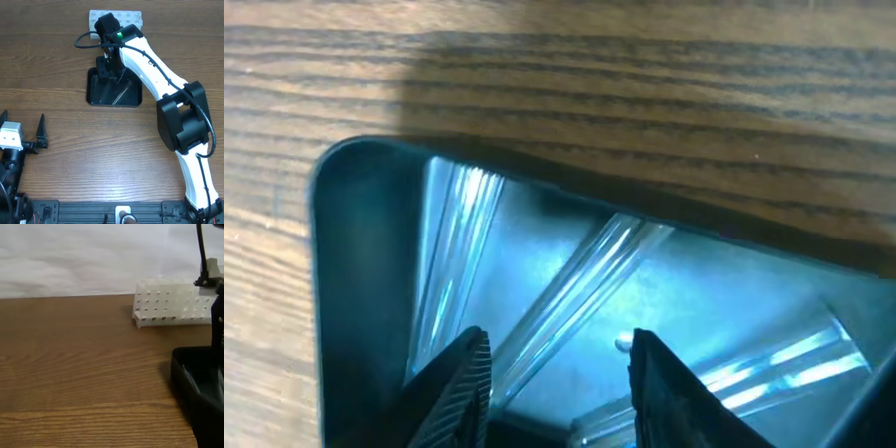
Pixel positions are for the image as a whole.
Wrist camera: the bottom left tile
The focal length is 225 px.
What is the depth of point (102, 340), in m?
0.445
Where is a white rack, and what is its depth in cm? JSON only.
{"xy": [166, 303], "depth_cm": 47.1}
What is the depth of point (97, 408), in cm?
30.3
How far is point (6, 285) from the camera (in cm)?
60.5
